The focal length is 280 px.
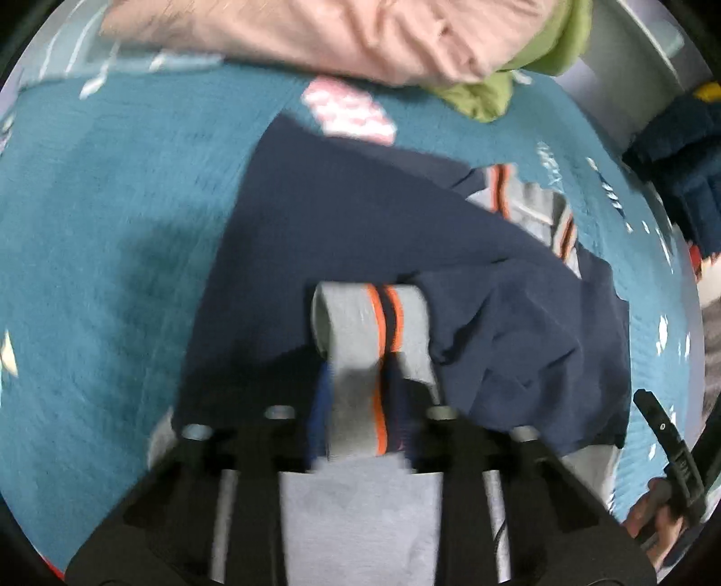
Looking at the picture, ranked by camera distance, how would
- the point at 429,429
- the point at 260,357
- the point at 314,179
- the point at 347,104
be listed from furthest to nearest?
the point at 347,104 → the point at 314,179 → the point at 260,357 → the point at 429,429

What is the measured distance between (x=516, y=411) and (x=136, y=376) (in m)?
0.232

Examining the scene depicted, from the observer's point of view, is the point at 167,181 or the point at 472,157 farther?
the point at 472,157

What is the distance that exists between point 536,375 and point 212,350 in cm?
21.1

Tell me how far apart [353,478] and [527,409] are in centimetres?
13.0

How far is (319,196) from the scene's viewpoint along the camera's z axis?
15.6cm

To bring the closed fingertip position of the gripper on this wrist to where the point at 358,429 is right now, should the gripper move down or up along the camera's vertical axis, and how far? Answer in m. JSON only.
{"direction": "down", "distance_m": 0.023}

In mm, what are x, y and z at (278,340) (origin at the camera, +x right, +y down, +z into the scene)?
(-39, 23, 127)

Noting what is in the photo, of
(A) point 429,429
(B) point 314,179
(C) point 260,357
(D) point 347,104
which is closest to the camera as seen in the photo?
(A) point 429,429

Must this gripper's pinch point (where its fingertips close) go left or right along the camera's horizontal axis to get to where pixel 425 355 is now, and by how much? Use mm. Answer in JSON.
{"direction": "right", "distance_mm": 33}

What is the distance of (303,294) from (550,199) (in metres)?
0.268

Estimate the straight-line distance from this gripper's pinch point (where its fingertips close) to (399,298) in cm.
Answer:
3.7

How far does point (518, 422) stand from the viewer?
15.4cm

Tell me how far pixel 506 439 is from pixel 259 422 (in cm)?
6.9

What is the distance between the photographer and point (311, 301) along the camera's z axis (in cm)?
13.7

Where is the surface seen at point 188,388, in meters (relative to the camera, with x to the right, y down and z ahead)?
(-0.083, 0.047, 0.109)

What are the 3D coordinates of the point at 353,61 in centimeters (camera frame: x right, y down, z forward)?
(-0.6, -18.4, 16.6)

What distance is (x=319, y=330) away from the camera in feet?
0.416

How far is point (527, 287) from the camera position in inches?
7.14

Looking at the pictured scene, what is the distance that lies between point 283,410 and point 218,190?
136 millimetres

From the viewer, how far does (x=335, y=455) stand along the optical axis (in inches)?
3.94

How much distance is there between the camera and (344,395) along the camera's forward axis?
10.8 centimetres

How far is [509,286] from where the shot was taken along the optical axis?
0.578ft

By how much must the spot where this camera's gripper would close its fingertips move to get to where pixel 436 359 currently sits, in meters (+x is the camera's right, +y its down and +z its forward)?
(0.042, 0.003, 0.017)

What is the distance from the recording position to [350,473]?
112 millimetres

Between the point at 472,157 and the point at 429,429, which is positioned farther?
the point at 472,157

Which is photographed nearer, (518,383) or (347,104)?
(518,383)
